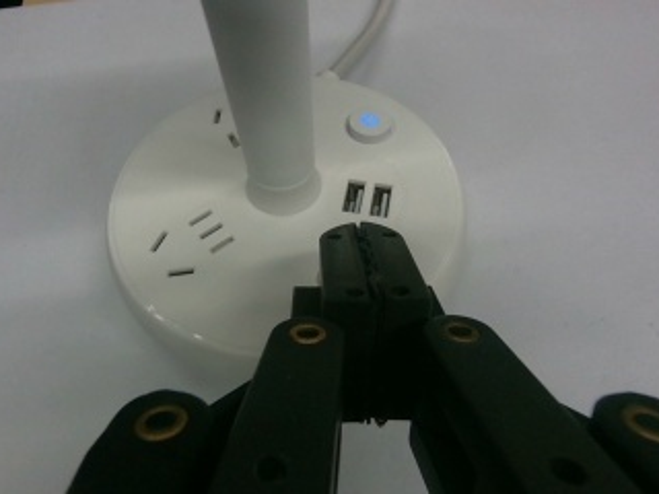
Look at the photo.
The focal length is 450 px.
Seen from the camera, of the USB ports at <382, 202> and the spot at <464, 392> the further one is the USB ports at <382, 202>.
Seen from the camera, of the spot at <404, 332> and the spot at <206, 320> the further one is the spot at <206, 320>.
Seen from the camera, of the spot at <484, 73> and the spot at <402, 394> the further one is the spot at <484, 73>.
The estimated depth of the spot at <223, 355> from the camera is 12 centimeters.
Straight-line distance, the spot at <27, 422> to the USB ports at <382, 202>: 13 centimeters.
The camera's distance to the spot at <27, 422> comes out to 14 centimeters.
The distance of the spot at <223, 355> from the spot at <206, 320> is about 1 centimeter.
